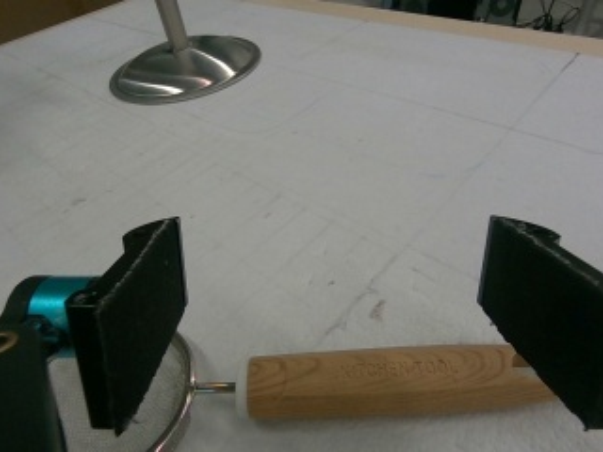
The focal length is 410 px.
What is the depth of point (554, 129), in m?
0.250
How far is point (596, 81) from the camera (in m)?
0.283
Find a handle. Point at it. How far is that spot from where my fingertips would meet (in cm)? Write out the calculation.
Where the fingertips would meet: pixel (322, 249), depth ~ 11.2 cm
Handle: pixel (381, 383), depth ~ 13.4 cm
Ahead = object depth - fingertip depth = 13.4 - 11.2 = 2.2 cm
Right of the fingertips ~ 2.1 cm
Down from the fingertips ~ 4.5 cm
Total distance = sqrt(ahead**2 + right**2 + down**2) = sqrt(2.2**2 + 2.1**2 + 4.5**2) = 5.4 cm
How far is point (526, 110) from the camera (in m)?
0.270
